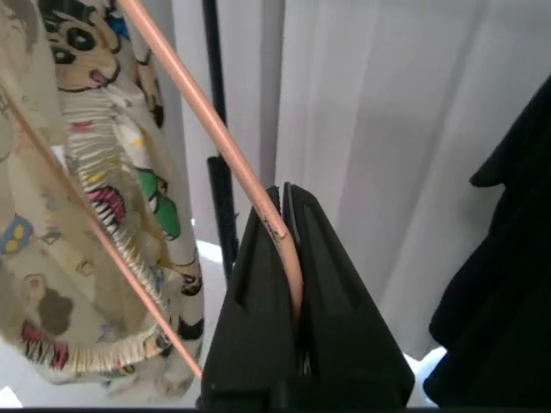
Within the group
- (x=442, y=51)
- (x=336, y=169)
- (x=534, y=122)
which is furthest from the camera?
(x=336, y=169)

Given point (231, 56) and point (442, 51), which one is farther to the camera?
point (231, 56)

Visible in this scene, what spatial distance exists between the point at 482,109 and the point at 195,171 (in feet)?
2.86

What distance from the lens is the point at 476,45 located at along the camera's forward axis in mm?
615

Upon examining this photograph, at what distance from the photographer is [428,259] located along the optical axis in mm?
869

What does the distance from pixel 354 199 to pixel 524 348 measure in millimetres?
471

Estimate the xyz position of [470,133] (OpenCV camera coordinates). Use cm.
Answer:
(35.0, -13.2, 68.7)

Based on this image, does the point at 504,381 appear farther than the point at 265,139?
No

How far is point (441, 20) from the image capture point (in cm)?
62.2

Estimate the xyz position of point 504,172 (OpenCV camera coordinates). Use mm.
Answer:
(327, -49, 547)

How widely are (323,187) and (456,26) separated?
44.1 centimetres

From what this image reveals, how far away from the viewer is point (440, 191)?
77.2 cm

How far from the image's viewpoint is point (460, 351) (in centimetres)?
63.9

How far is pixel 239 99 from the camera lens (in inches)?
39.04

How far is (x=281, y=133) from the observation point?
95.3 cm

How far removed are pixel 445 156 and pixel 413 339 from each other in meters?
0.54

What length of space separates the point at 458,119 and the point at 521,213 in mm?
239

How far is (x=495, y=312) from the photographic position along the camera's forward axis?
0.55 m

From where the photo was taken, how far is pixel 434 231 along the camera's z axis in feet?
2.70

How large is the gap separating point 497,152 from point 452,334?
1.061 feet

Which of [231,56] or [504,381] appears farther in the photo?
[231,56]

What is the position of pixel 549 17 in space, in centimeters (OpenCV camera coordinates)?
(39.3, -27.2, 55.3)

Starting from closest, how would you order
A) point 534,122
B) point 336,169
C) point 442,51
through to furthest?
point 534,122
point 442,51
point 336,169
